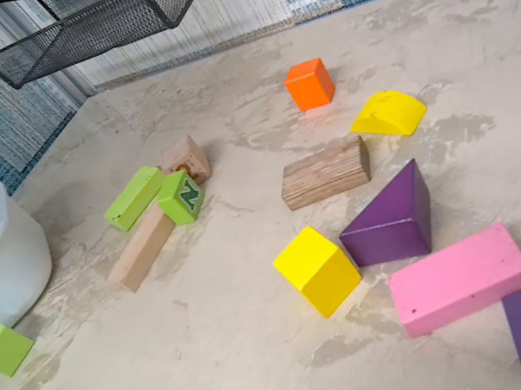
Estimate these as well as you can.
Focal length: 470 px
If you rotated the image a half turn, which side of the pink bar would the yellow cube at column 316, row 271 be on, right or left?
right
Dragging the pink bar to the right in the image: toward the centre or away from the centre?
away from the centre
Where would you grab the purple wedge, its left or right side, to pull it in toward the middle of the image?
left
